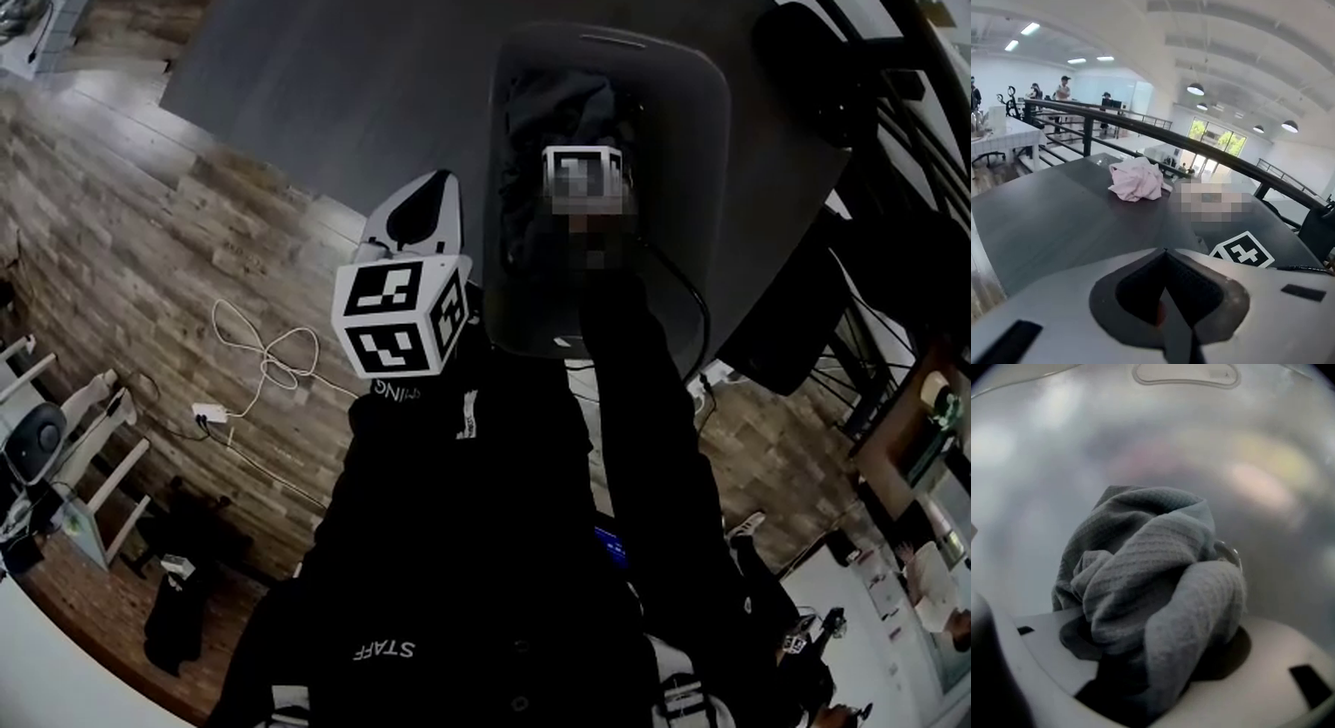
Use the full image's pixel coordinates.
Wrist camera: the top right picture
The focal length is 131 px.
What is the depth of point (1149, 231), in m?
0.425
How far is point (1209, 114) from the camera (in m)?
6.025
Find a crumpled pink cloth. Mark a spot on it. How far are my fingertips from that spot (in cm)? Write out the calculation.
Where the fingertips would meet: pixel (1172, 245), depth ≈ 11.0 cm
Crumpled pink cloth: pixel (1137, 180), depth ≈ 53.6 cm
Forward = object depth - fingertip depth = 53.6 - 11.0 = 42.6 cm
Right of the fingertips ≈ -11.7 cm
Down from the fingertips ≈ -7.1 cm
Straight-line distance = √(forward² + right² + down²) = √(42.6² + (-11.7)² + (-7.1)²) = 44.7 cm
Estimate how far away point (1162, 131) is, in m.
0.837
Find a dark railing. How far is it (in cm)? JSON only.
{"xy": [1232, 159], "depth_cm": 76.1}
